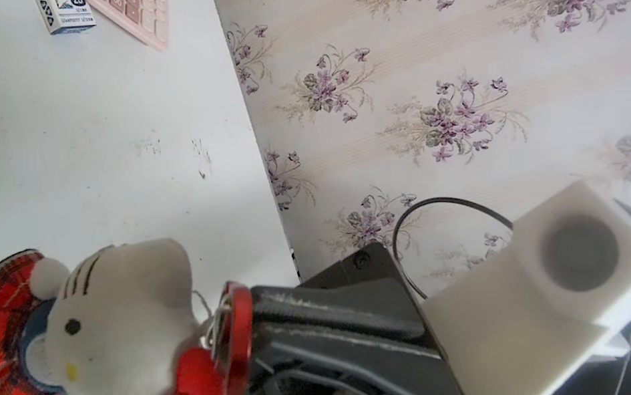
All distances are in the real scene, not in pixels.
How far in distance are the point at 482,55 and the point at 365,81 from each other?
175 mm

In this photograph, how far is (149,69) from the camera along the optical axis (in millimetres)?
499

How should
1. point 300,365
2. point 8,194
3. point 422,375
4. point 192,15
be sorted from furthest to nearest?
point 192,15 > point 8,194 > point 422,375 > point 300,365

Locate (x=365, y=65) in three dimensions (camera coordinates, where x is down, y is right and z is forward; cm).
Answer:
(-20.3, 7.8, 73.4)

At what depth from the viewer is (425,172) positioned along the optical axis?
74.5cm

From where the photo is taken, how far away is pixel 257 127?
0.810 meters

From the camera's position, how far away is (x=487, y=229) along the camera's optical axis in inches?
29.07

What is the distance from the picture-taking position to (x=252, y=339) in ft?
0.369

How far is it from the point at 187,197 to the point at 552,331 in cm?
42.8

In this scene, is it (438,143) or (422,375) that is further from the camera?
(438,143)

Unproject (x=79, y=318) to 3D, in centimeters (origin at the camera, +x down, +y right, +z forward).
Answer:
(3.1, -6.4, 11.9)

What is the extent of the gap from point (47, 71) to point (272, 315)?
1.183 ft

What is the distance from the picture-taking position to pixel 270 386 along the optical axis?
0.119 m

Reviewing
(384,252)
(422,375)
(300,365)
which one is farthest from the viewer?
(384,252)

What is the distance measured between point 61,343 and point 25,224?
25.8 cm

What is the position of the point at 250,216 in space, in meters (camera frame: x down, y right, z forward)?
(0.025, -0.097, 0.647)

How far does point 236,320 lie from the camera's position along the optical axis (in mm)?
112

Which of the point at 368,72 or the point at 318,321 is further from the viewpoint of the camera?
the point at 368,72

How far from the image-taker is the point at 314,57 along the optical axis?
2.474 feet

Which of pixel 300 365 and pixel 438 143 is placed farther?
pixel 438 143

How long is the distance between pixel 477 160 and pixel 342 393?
67.1 cm

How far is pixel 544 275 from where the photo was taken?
0.501ft
